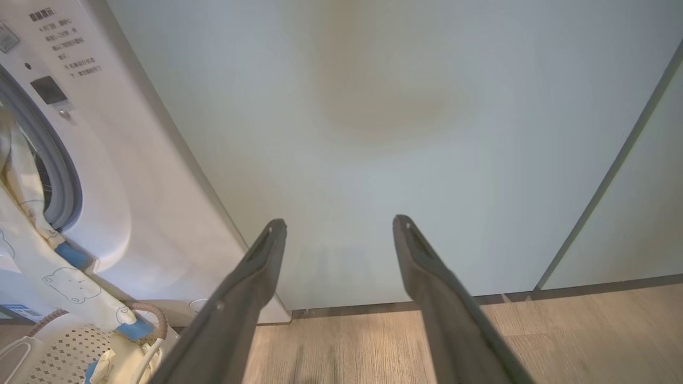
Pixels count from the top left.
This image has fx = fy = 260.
Of the teal cabinet @ (400, 106) and the spot at pixel (590, 272), the lower depth value goes to the teal cabinet @ (400, 106).
Of the spot at pixel (590, 168) and the spot at pixel (345, 42), the lower depth value goes to the spot at pixel (345, 42).
Of the spot at pixel (101, 209) and the spot at pixel (291, 36), the lower depth value goes to the spot at pixel (291, 36).
From the spot at pixel (101, 209) to the teal cabinet @ (400, 106) it is 37.8 cm.
The distance between the lens and the spot at pixel (263, 172) is 25.7 cm.
Looking through the camera, the spot at pixel (165, 121) is about 22.0 cm away.
